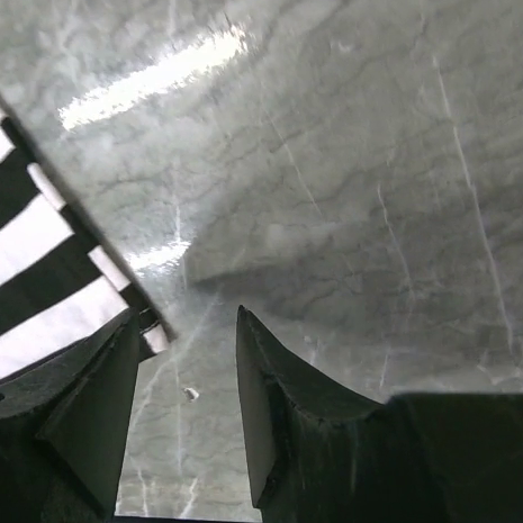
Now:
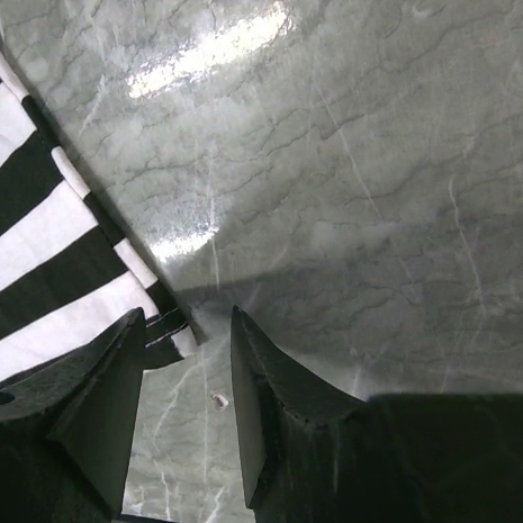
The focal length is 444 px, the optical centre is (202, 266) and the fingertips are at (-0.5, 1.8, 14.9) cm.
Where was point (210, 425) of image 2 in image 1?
[183, 418]
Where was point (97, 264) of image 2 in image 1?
[72, 271]
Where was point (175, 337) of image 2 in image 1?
[148, 335]
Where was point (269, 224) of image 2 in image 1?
[229, 227]
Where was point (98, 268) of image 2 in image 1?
[73, 274]
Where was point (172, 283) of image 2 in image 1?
[143, 285]
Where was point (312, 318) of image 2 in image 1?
[270, 311]
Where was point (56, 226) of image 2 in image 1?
[33, 237]
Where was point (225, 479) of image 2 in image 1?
[198, 469]
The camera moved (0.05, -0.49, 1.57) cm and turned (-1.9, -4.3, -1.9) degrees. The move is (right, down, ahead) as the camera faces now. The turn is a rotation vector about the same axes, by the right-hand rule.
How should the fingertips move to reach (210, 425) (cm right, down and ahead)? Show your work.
In image 1: (183, 418)
Lens distortion: small
With the camera's turn undone = (183, 418) rotated by (1.9, 4.3, 1.9) degrees = (212, 401)
Disparity in y = 401 - 425 = -24 px
Pixels from centre = 401 - 266 = 135 px
Depth = (focal length * move down - pixels from centre * move ahead) / disparity = (444 * (-0.49) - 135 * 1.57) / (-24) = (-217.56 - 211.95) / (-24) = -429.51 / (-24) = 17.9 cm
Right of the camera = (x - centre x) * depth / focal length = (210 - 202) * 17.9 / 444 = 0.3 cm
Down from the camera = (y - centre y) * depth / focal length = (425 - 266) * 17.9 / 444 = 6.4 cm
Offset = (right, down, depth) - fingertips = (0.3, 6.4, 17.9) - (-0.5, 1.8, 14.9) = (0.8, 4.6, 3.0) cm
Between the fingers? no
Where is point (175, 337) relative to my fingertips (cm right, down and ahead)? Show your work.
In image 1: (148, 335)
Lens distortion: small
With the camera's turn undone = (148, 335) rotated by (1.9, 4.3, 1.9) degrees = (180, 318)
Disparity in y = 318 - 337 = -19 px
Pixels from centre = 318 - 266 = 52 px
Depth = (focal length * move down - pixels from centre * move ahead) / disparity = (444 * (-0.49) - 52 * 1.57) / (-19) = (-217.56 - 81.64) / (-19) = -299.2 / (-19) = 15.7 cm
Right of the camera = (x - centre x) * depth / focal length = (175 - 202) * 15.7 / 444 = -1.0 cm
Down from the camera = (y - centre y) * depth / focal length = (337 - 266) * 15.7 / 444 = 2.5 cm
Offset = (right, down, depth) - fingertips = (-1.0, 2.5, 15.7) - (-0.5, 1.8, 14.9) = (-0.5, 0.7, 0.8) cm
Between the fingers? maybe
